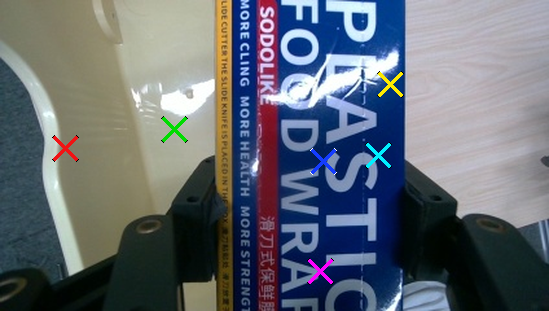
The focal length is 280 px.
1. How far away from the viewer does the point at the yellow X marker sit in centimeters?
8.2 cm
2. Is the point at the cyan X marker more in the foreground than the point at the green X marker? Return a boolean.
true
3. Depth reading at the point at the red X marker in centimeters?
20.2 cm
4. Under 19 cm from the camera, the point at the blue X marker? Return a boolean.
true
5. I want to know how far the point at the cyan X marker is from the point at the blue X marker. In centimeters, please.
1.6 cm
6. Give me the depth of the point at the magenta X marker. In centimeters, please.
8.1 cm
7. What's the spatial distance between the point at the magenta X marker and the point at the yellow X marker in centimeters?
5.8 cm
